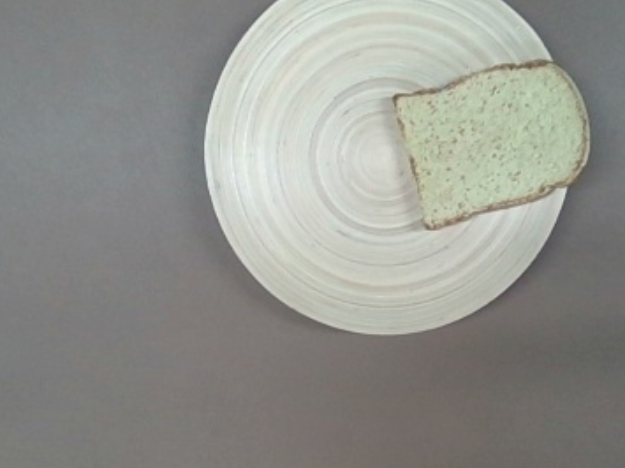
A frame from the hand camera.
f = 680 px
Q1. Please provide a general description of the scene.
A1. A round, whitish plate with concentric rings rests on a plain grey surface, with its top edge cut off by the frame. A slice of bread with a brown crust lies on the right side of the plate, extending slightly past its rim.

Q2. How long would a straight line from the plate @ [337, 169] to point [127, 73] be?
A2. 20.7 centimetres

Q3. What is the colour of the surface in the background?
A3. The background surface is grey.

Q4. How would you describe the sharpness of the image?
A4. The image is somewhat soft and low in resolution, although the main items remain clearly recognisable.

